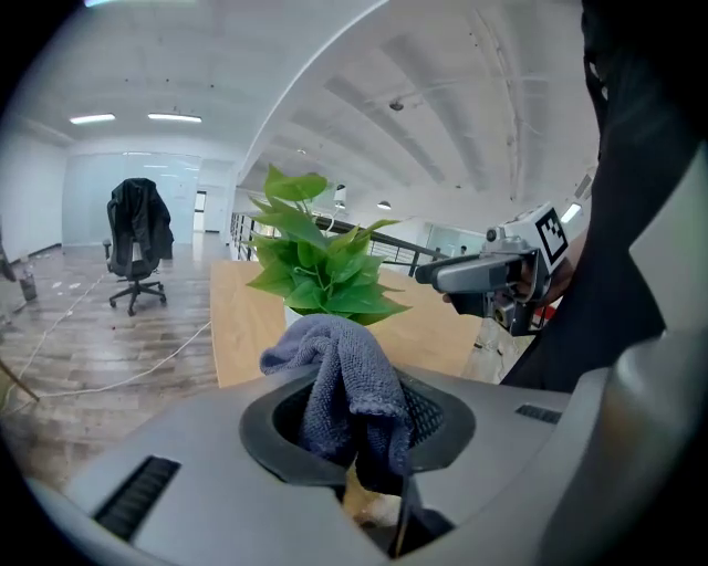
[request] What is the distance between the camera and the point at 440,283 (centimetres)? Reply in plain English.
[reply] The distance between the lens and the point at 440,283 is 15.9cm.
[request] Roughly how far is the point at 252,376 from the point at 479,266 in the actual scene (centimetres)? Reply in plain English.
[reply] The direct distance between the point at 252,376 and the point at 479,266 works out to 30.0cm.
[request] Say the depth of the point at 252,376. In centimetres, please. Reply in plain English.
[reply] Along the camera's viewing axis, the point at 252,376 is 19.1cm out.
[request] how far is it the point at 295,279 to the point at 460,306
In centimetres, please. Reply in plain English.
[reply] The distance from the point at 295,279 to the point at 460,306 is 21.7cm.
[request] Check whether the distance from the camera to the point at 295,279 is below 52cm. Write 1 for yes and 0 for no.
[reply] 1
[request] Tell me how far it is between the point at 498,284 and the point at 440,283. In centimetres, please. Reply in plain English.
[reply] Going straight from the point at 498,284 to the point at 440,283 covers 5.6cm.
[request] Is the point at 460,306 located more distant from the camera compared to the point at 498,284? Write 1 for yes and 0 for no.
[reply] 1
[request] From where this photo was taken, how far away is the point at 479,266 (centimetres)? Reply in plain English.
[reply] The picture puts the point at 479,266 at a depth of 13.3cm.
